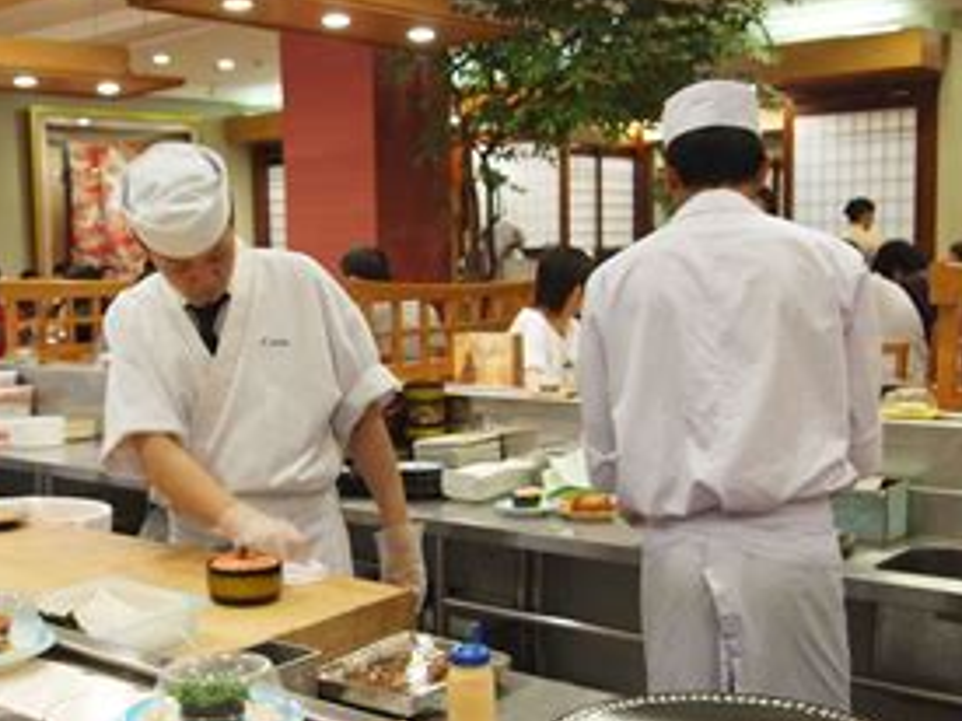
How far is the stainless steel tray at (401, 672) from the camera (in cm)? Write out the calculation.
Edges: (343, 655), (500, 690)
True span ≈ 21.5 cm
Span in pixels = sqrt((500 - 343)^2 + (690 - 655)^2) = 161 px
Focal length ≈ 1360 px
Depth = focal length * true span / span in pixels = 1360 * 21.5 / 161 = 181.6 cm
